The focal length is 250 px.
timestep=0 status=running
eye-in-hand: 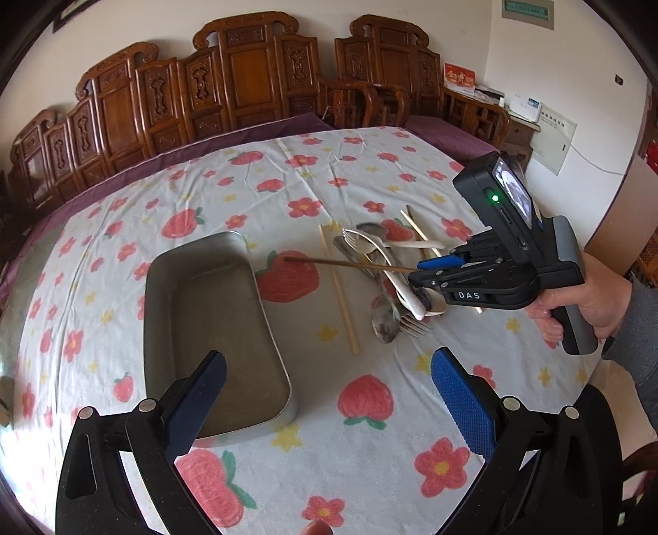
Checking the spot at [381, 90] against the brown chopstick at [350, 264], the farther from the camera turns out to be the spot at [381, 90].
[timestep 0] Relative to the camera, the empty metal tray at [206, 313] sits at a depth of 26 cm.
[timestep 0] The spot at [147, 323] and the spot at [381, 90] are 100 cm apart.
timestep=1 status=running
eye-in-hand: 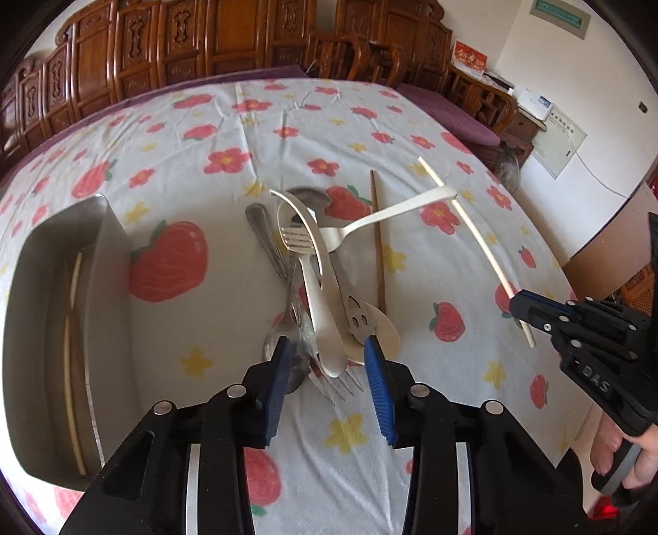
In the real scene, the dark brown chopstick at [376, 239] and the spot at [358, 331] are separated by 9 cm, point to point.
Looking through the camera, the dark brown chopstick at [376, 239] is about 22 cm away.
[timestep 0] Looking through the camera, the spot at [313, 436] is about 19 cm away.
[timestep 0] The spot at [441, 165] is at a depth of 51 cm.
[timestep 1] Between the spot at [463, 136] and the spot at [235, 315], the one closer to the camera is the spot at [235, 315].
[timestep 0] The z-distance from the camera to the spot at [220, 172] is 48 cm.
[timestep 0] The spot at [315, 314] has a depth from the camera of 26 cm.
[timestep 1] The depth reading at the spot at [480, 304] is 20 cm.
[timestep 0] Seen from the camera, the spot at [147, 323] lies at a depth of 20 cm.
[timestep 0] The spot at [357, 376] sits 22 cm from the camera.
